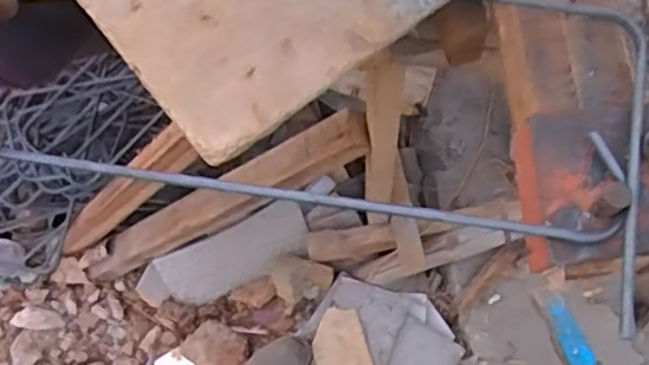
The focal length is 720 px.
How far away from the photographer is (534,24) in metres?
0.443

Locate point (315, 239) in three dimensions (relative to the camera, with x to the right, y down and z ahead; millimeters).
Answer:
(-16, 109, 1367)

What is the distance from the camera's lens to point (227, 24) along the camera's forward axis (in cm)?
45.4

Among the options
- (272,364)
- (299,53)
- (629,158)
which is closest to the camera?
(629,158)

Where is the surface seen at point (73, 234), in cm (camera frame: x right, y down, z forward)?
(-46.9, 10.0, 138.6)

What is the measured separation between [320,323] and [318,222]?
7.59 inches

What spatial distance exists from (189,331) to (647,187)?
1142mm

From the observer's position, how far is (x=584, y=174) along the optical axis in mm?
406

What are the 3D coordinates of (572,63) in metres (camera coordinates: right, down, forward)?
(0.152, -0.073, 0.432)

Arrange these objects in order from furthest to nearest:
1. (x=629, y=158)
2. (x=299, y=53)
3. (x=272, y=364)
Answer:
(x=272, y=364) → (x=299, y=53) → (x=629, y=158)

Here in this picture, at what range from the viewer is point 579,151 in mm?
410

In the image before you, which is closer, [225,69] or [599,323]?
[225,69]

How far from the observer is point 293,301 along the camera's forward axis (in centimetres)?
137.6

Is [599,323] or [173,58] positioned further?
[599,323]

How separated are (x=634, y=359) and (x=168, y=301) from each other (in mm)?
905

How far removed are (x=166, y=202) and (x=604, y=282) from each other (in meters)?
0.845

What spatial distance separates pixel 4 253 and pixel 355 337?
0.675 metres

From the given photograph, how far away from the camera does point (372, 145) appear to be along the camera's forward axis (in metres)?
1.044

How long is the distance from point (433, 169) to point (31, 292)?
832mm

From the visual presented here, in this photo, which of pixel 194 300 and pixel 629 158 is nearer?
pixel 629 158

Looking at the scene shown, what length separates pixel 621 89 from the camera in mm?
420

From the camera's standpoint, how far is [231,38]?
0.450 m

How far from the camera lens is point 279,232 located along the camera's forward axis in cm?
139.3
